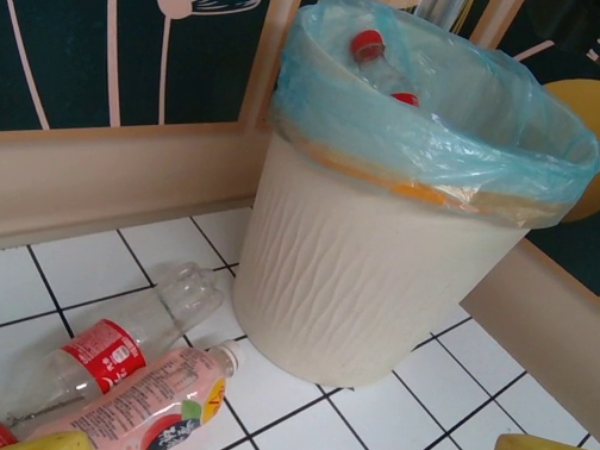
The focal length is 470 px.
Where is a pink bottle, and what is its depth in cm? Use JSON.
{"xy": [145, 407], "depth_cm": 35.6}
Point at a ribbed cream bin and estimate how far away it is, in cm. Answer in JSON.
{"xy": [360, 270], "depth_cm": 37.6}
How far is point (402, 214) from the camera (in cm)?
32.6
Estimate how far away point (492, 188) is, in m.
0.297
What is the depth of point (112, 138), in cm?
52.4
